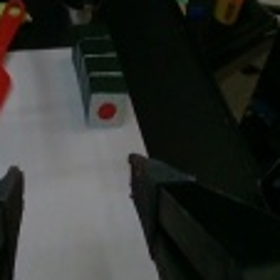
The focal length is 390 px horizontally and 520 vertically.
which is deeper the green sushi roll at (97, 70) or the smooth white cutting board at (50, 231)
the green sushi roll
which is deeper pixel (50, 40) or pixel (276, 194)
pixel (50, 40)
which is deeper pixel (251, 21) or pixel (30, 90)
pixel (251, 21)
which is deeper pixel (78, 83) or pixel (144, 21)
pixel (144, 21)
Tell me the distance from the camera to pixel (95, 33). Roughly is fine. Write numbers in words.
forty-three centimetres
